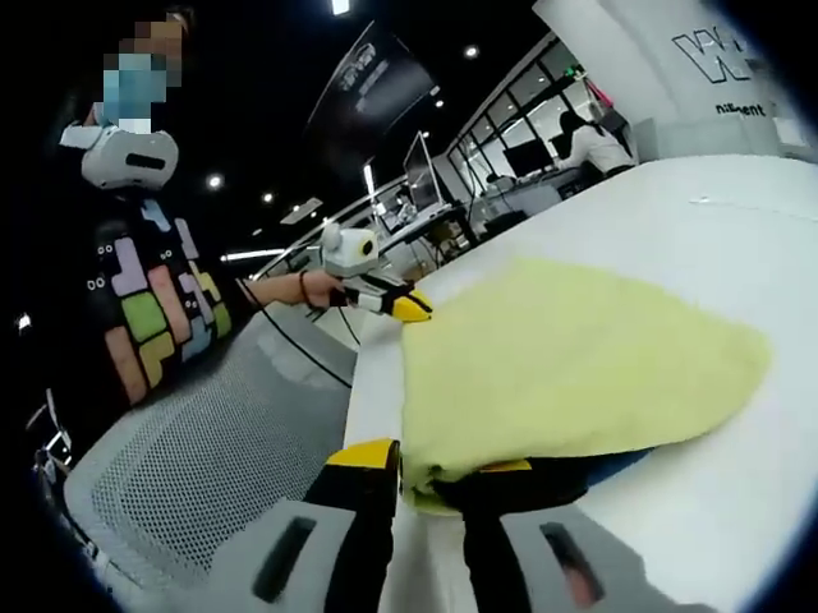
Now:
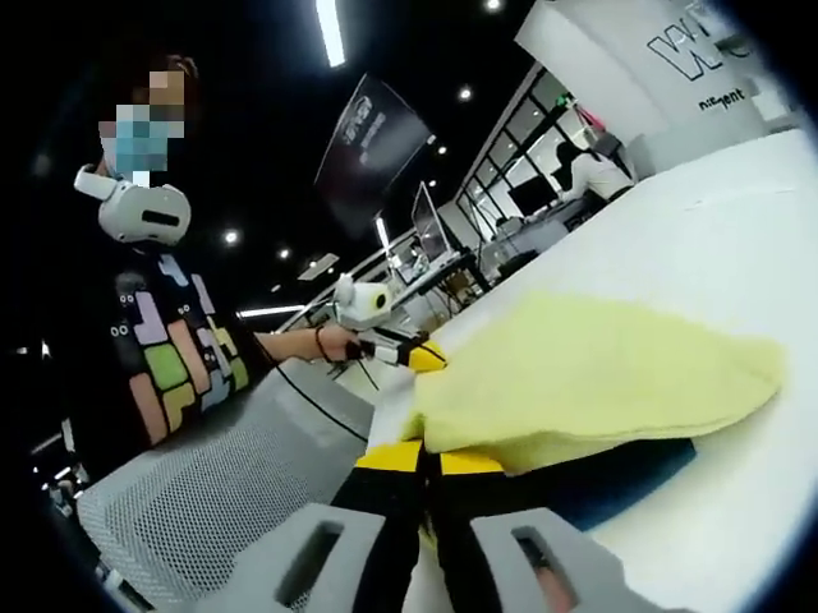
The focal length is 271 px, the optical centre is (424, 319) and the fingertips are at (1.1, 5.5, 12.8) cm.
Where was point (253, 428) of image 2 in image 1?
[236, 376]
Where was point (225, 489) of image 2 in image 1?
[210, 443]
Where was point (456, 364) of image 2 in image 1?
[443, 317]
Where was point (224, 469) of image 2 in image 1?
[208, 421]
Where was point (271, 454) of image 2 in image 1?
[256, 401]
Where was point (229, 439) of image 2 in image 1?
[211, 390]
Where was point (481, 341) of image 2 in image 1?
[469, 297]
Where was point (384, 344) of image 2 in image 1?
[368, 291]
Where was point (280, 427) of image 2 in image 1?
[263, 372]
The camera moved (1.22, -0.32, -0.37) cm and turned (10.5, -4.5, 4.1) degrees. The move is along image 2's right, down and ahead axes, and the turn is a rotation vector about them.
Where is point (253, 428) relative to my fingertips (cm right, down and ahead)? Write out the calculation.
Same point in image 1: (236, 376)
Lens distortion: too large to triangulate
Depth ≈ 23.5 cm
Right of the camera ≈ -18.7 cm
Down from the camera ≈ 12.0 cm
Offset = (right, down, depth) - fingertips = (-18.7, 12.0, 23.5) - (1.1, 5.5, 12.8) = (-19.8, 6.5, 10.7) cm
Would the fingertips close on that exact spot? no
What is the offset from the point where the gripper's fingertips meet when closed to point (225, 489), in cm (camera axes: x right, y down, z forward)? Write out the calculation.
Same point in image 1: (210, 443)
Lens distortion: too large to triangulate
Depth ≈ 14.9 cm
Right of the camera ≈ -17.2 cm
Down from the camera ≈ 14.7 cm
Offset = (right, down, depth) - fingertips = (-17.2, 14.7, 14.9) - (1.1, 5.5, 12.8) = (-18.3, 9.2, 2.1) cm
Would the fingertips close on that exact spot? no
